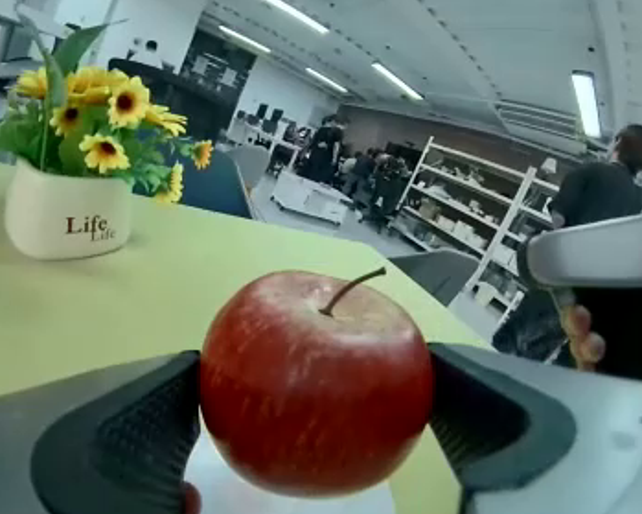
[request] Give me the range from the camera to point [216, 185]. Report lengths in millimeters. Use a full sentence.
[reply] The z-distance from the camera to point [216, 185] is 678 mm.
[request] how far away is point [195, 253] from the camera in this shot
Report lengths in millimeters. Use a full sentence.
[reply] From the lens, point [195, 253] is about 311 mm away.
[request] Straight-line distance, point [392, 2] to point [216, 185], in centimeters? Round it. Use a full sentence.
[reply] The segment joining point [392, 2] and point [216, 185] has a length of 315 cm.
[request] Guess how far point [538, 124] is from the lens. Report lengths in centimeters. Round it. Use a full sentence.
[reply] Point [538, 124] appears at a camera distance of 324 cm.
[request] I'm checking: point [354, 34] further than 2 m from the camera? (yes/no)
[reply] yes
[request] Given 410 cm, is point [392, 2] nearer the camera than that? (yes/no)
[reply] yes
